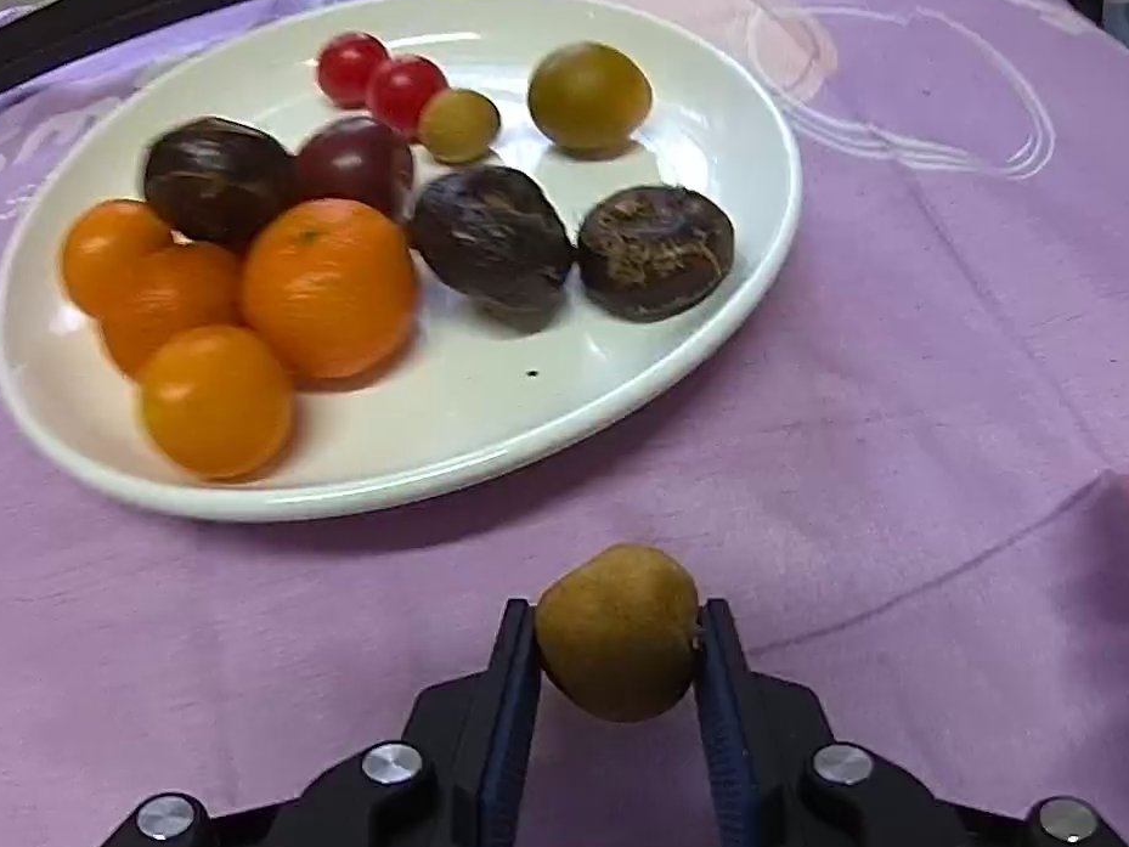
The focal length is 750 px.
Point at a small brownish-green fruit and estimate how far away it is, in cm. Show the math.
Location: (616, 632)
Edges: (536, 633), (696, 633)
Size in pixels = 696 - 536 = 160 px
Real size ≈ 2.5 cm
Depth = focal length · real size / size in pixels = 750 · 2.5 / 160 = 11.7 cm
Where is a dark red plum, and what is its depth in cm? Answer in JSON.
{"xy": [355, 164], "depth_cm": 19.1}
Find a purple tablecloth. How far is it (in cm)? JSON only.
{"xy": [930, 249], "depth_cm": 22.6}
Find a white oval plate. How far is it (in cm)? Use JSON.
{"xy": [687, 43], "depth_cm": 24.7}
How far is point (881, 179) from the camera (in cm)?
24.2
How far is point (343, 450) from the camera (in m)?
0.172
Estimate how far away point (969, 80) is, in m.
0.285
